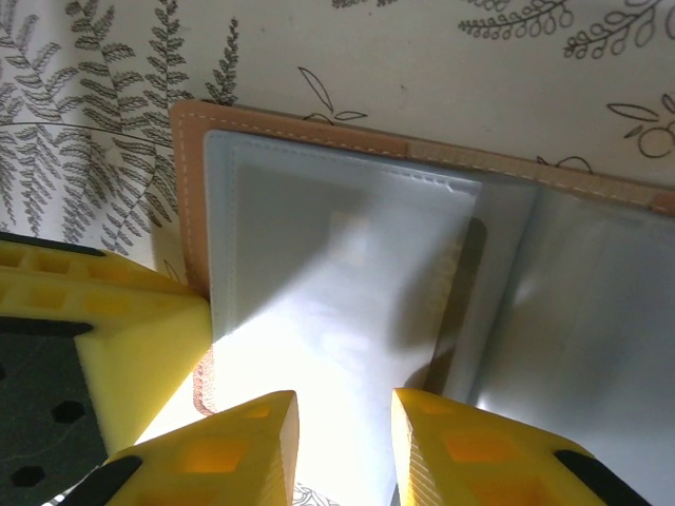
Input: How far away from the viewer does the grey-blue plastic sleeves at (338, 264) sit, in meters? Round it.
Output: ~0.09 m
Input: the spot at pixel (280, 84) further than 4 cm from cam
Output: yes
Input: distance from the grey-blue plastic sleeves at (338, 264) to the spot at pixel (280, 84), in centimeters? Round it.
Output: ~4 cm
